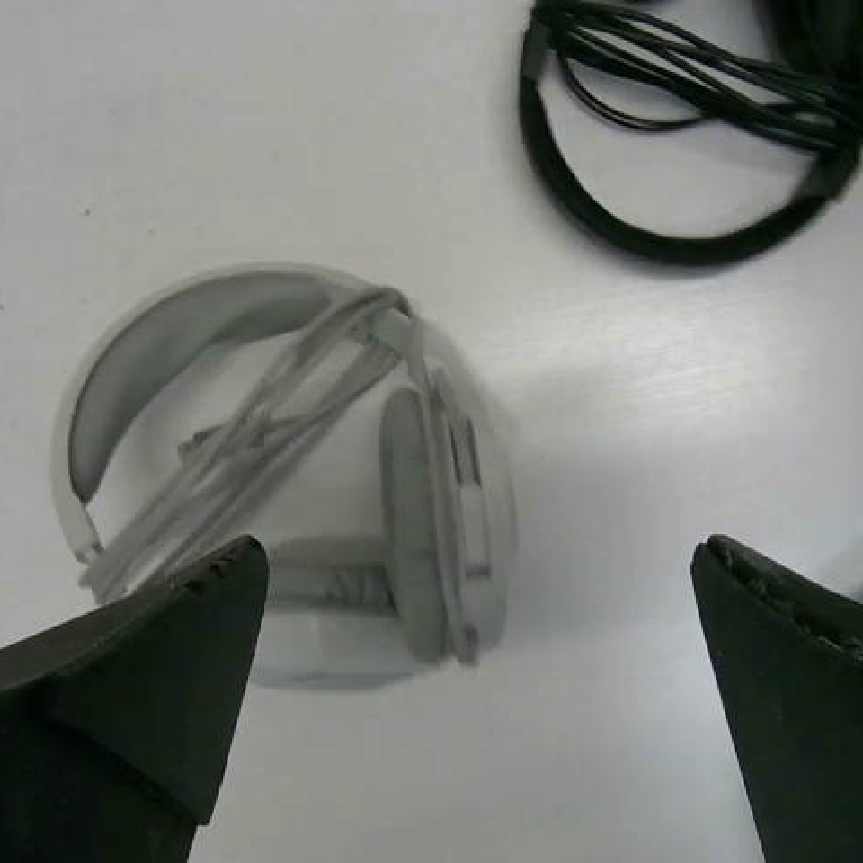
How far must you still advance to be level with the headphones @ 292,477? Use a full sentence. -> The fingertips would come level with the headphones @ 292,477 after a forward move of 15.2 cm.
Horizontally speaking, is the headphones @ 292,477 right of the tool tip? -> nope
